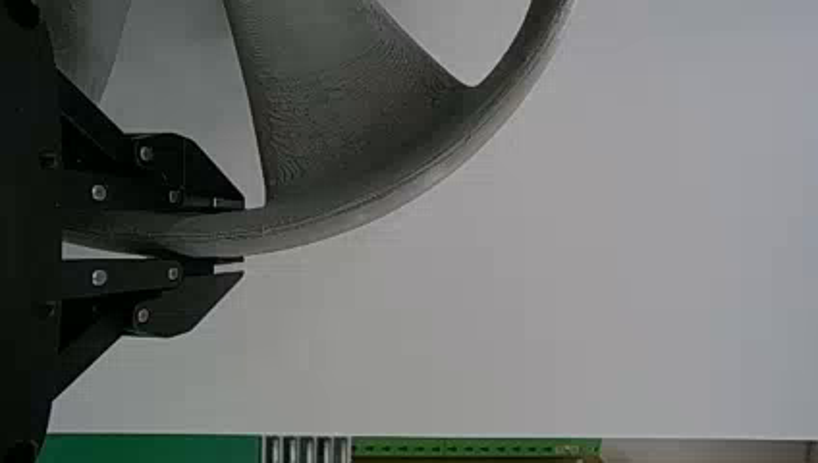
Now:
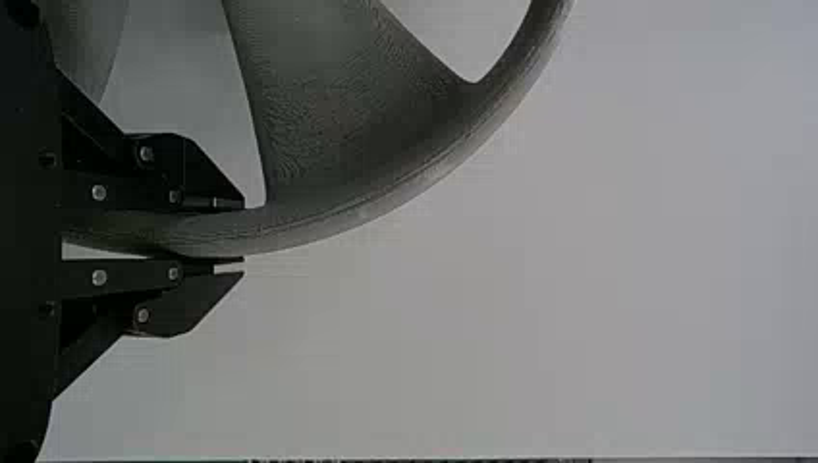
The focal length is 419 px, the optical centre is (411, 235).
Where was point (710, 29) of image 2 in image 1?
[706, 25]
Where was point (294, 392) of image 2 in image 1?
[304, 372]
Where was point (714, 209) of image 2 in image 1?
[708, 200]
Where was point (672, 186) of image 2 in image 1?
[666, 178]
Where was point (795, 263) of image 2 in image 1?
[788, 252]
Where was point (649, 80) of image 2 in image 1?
[644, 75]
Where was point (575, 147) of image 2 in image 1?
[571, 141]
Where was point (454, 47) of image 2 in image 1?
[454, 46]
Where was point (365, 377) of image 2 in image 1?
[371, 358]
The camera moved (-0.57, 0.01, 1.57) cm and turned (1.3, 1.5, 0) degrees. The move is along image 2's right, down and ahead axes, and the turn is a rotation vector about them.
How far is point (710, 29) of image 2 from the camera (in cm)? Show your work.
In image 1: (706, 25)
Lens distortion: small
Without the rotation = (706, 25) rotated by (-1.3, -1.5, 0) degrees = (687, 40)
Shift in x = 687 - 710 = -23 px
Pixels from centre = 687 - 411 = 276 px
Depth = (focal length * move right - pixels from centre * move ahead) / shift = (419 * (-0.57) - 276 * 1.57) / (-23) = (-238.83 - 433.32) / (-23) = -672.15 / (-23) = 29.2 cm
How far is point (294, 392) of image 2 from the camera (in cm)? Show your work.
In image 1: (304, 372)
Lens distortion: small
Without the rotation = (304, 372) rotated by (-1.3, -1.5, 0) degrees = (291, 384)
Shift in y = 384 - 392 = -8 px, too small to triangulate
Estimated depth: about 26.5 cm
